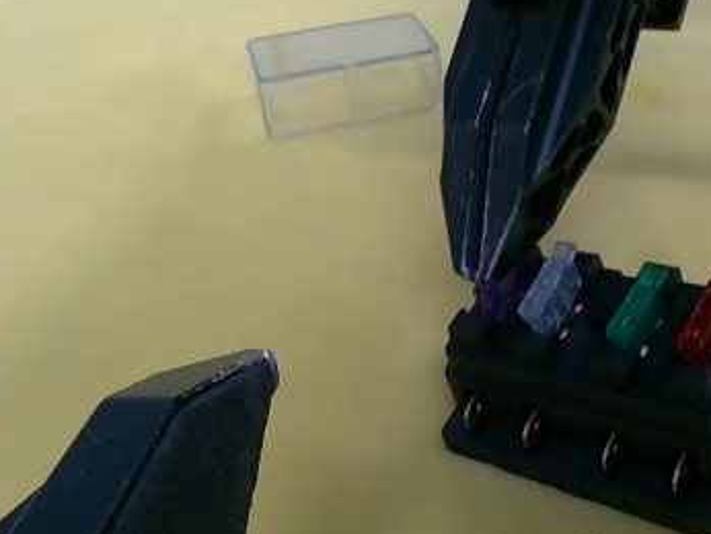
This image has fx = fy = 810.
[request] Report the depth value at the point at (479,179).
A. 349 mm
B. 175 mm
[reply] B
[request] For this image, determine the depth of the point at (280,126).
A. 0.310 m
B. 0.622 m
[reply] A
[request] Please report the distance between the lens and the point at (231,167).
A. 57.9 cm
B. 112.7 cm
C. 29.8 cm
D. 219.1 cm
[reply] C
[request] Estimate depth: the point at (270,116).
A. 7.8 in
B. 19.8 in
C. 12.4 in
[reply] C
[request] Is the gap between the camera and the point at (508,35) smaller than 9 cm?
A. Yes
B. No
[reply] B
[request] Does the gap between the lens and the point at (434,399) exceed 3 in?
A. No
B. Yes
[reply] B
